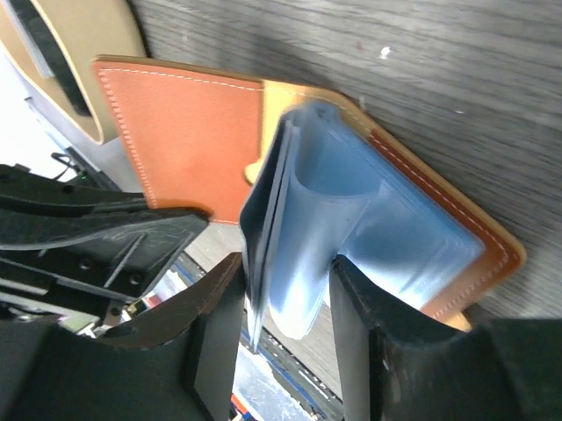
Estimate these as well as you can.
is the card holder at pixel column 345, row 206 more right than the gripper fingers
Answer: Yes
